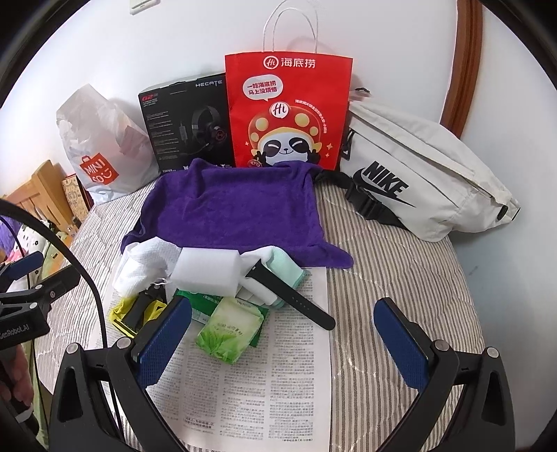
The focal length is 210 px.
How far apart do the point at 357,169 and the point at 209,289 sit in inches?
13.68

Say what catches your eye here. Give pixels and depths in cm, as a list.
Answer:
- purple towel (237,209): 39.6 cm
- newspaper (258,389): 20.6 cm

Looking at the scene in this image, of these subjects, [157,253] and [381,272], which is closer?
[157,253]

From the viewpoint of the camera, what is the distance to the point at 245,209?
0.395 metres

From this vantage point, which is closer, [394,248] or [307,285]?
[307,285]

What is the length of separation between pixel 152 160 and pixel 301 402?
1.924 ft

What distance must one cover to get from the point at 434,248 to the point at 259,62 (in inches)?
18.98

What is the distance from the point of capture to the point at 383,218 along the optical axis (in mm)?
380

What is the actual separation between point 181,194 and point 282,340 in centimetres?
35.6

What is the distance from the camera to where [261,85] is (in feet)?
1.056

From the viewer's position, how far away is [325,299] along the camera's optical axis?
0.285m

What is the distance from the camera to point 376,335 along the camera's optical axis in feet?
0.822

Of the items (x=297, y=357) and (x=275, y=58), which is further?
(x=275, y=58)

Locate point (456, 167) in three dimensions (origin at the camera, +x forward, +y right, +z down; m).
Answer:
(0.238, 0.269, -0.106)

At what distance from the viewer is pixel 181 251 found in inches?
10.11

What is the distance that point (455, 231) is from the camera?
0.389m

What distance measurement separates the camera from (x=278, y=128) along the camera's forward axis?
0.386 m

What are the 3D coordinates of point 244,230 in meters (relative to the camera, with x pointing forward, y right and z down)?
(0.364, -0.065, -0.009)
